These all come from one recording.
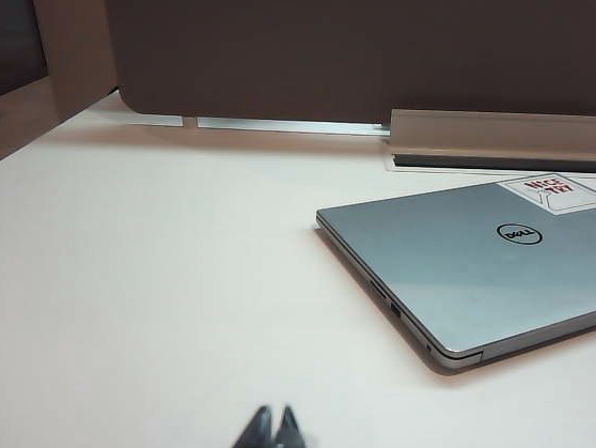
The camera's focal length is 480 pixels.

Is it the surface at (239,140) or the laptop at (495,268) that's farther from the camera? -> The surface at (239,140)
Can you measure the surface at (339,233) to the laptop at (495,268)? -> 14.3 cm
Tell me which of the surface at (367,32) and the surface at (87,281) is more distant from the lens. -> The surface at (367,32)
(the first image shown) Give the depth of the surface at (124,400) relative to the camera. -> 30.8 cm
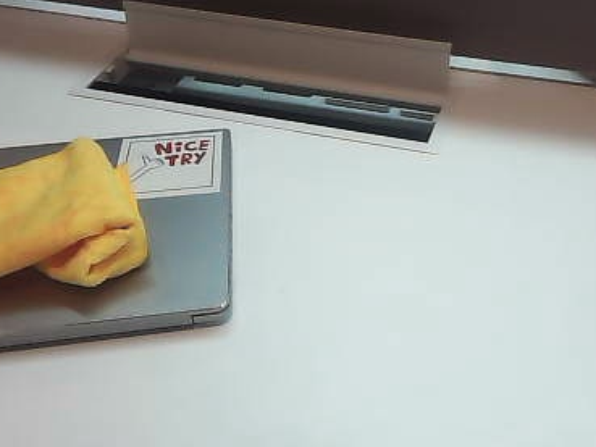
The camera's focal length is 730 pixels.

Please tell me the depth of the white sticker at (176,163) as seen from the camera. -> 66.5 cm
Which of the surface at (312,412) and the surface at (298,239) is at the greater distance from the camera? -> The surface at (298,239)
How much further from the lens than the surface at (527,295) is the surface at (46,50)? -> 33.4 cm
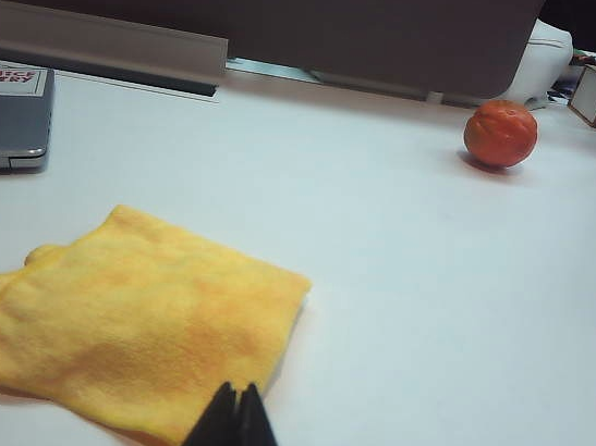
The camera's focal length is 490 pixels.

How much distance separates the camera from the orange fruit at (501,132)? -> 54.4 cm
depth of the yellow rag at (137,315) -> 26.4 cm
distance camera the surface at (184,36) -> 69.8 cm
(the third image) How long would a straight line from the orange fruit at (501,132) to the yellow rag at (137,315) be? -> 44.1 cm
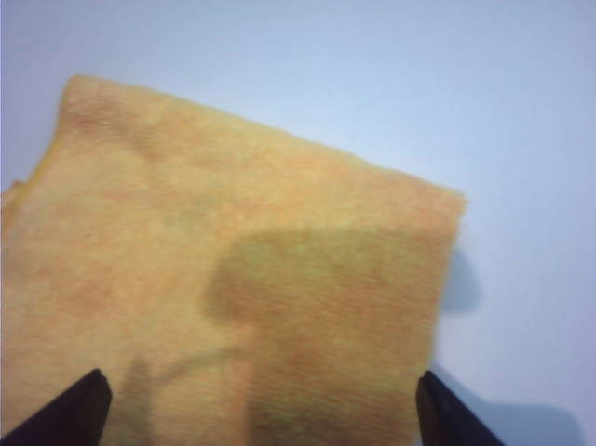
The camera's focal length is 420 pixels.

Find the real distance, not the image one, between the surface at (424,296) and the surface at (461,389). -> 3.9 cm
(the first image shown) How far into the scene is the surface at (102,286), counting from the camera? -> 41.9 cm
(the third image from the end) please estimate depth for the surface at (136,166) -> 66.8 cm
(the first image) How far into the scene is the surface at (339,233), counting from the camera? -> 45.8 cm
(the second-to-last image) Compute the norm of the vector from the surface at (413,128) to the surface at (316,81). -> 19.6 cm
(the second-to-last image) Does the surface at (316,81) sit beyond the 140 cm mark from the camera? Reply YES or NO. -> NO
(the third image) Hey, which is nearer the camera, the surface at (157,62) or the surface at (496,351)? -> The surface at (496,351)
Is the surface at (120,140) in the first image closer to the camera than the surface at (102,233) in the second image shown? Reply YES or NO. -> NO
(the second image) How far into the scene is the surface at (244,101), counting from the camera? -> 77.3 cm
